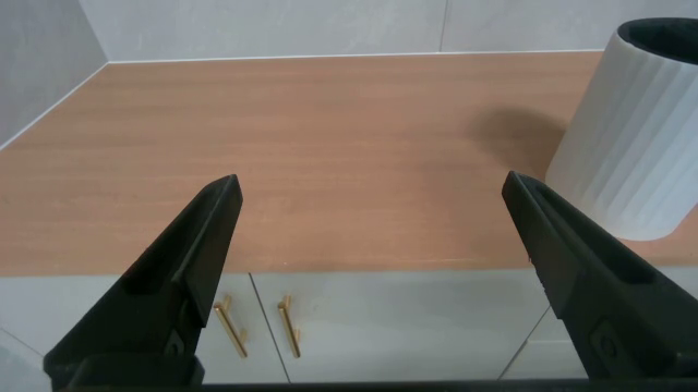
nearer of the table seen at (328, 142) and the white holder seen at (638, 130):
The white holder.
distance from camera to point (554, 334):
58.0 centimeters.
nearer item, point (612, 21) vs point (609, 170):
Point (609, 170).
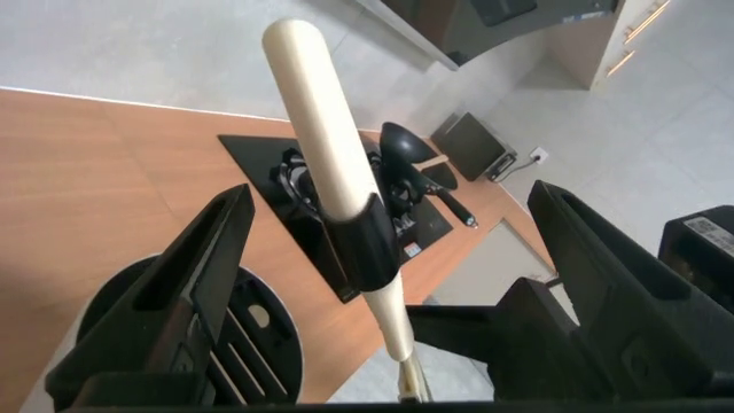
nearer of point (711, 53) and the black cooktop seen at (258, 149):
The black cooktop seen at (258, 149).
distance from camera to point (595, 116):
150.0 centimeters.
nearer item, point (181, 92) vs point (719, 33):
Point (181, 92).
